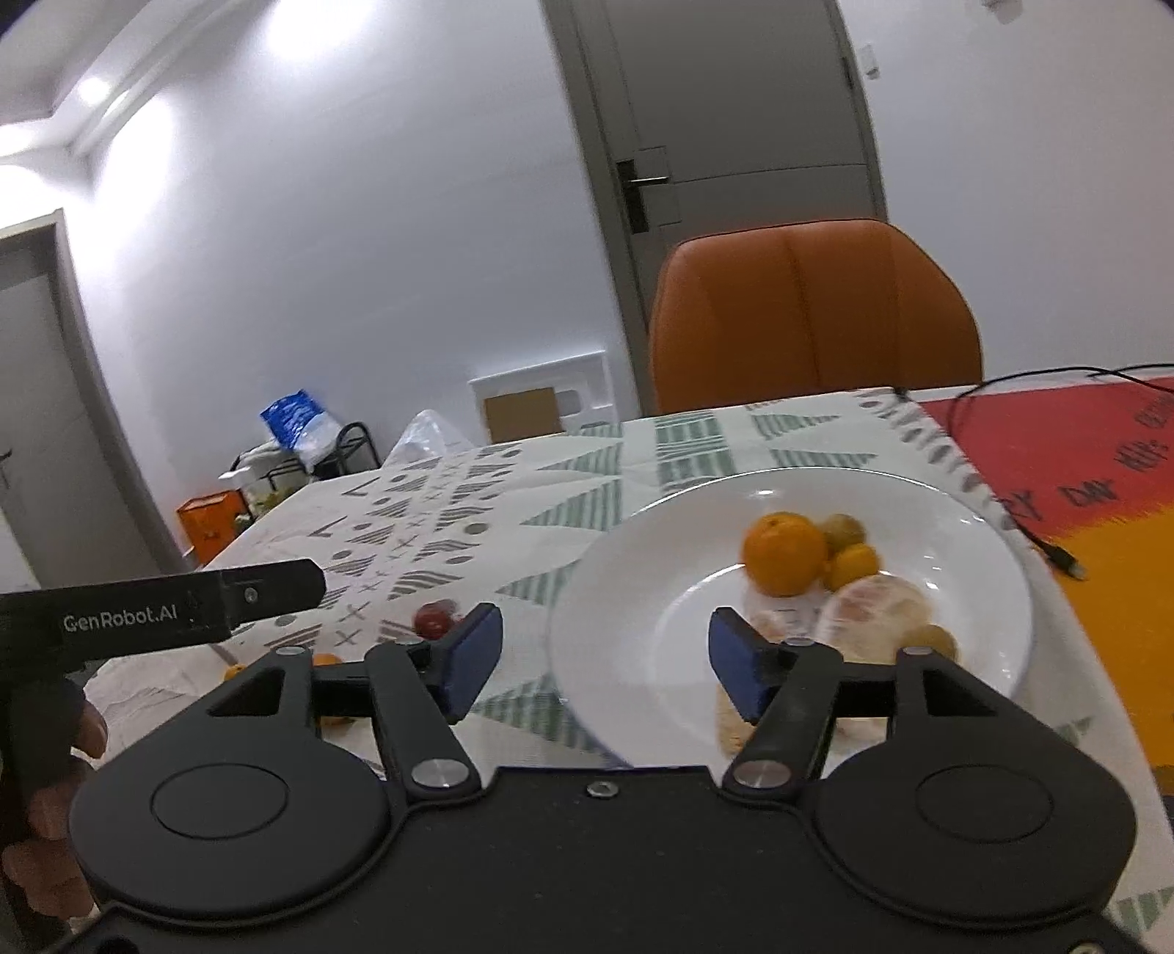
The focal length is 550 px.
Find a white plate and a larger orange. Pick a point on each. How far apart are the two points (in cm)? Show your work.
White plate: pixel (629, 621), depth ≈ 25.3 cm
Larger orange: pixel (784, 548), depth ≈ 24.5 cm
Difference in the image plane ≈ 8.0 cm
Depth difference = 25.3 - 24.5 = 0.8 cm
Total distance = √(difference in the image plane² + depth difference²) = √(8.0² + 0.8²) = 8.0 cm
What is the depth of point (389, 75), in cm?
133.3
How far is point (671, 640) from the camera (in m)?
0.248
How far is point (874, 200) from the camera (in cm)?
137.0
